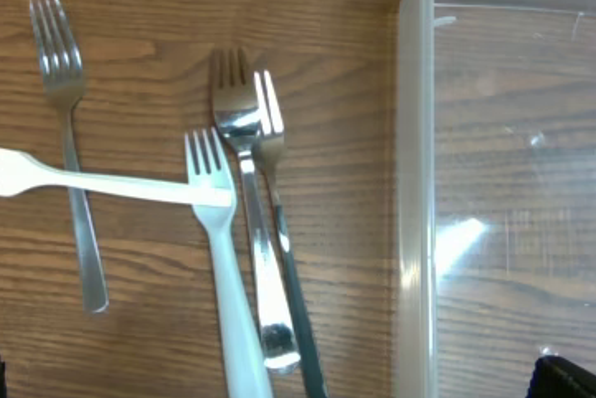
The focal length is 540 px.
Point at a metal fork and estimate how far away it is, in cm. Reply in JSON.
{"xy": [236, 109], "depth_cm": 30.8}
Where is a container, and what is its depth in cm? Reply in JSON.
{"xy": [595, 50], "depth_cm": 32.8}
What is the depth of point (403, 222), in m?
0.29
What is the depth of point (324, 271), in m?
0.30
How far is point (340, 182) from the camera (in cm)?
30.8
